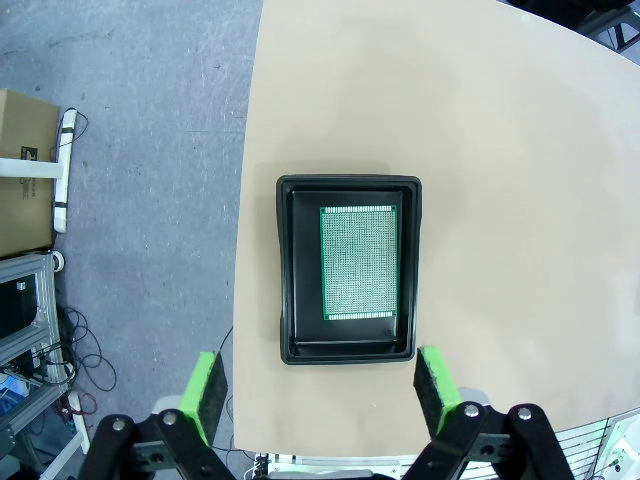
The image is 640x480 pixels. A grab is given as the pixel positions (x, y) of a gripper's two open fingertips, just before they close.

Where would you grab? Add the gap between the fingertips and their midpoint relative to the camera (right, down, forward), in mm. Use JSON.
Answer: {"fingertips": [[352, 269], [421, 268]], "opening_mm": 74, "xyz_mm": [70, 25, 369]}

